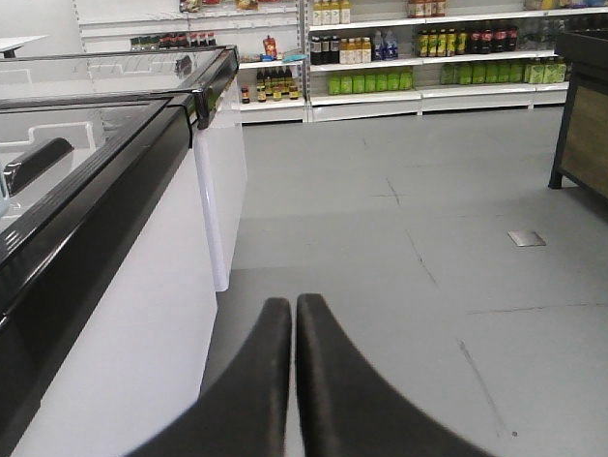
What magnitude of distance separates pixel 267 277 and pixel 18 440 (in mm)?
1525

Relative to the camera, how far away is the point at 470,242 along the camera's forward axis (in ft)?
6.61

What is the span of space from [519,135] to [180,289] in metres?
3.05

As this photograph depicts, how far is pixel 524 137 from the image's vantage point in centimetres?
321.1

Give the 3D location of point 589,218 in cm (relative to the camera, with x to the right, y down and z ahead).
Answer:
(125.5, -4.7, 215.2)

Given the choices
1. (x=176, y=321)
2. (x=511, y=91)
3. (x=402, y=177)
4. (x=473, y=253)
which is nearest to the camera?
(x=176, y=321)

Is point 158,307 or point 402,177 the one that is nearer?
point 158,307

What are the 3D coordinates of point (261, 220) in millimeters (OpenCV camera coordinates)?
(-205, -40, 2289)

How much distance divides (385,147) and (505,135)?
0.84m

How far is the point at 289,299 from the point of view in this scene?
11.1 cm

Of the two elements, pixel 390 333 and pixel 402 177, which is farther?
pixel 402 177

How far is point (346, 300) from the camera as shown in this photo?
1.69 m

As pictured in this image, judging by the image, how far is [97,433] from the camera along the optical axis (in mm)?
474

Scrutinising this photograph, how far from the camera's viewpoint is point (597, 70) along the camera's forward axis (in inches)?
79.01

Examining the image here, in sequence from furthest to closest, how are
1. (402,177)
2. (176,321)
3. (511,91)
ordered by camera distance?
(511,91), (402,177), (176,321)

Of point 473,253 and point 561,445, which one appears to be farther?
point 473,253

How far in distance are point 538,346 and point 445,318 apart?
0.897 feet

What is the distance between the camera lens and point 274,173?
9.333 feet

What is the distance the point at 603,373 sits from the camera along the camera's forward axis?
4.429 ft

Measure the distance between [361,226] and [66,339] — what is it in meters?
1.86

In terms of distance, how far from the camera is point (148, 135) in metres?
0.69

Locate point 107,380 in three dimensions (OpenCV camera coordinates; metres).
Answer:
(-0.205, 0.159, 0.503)
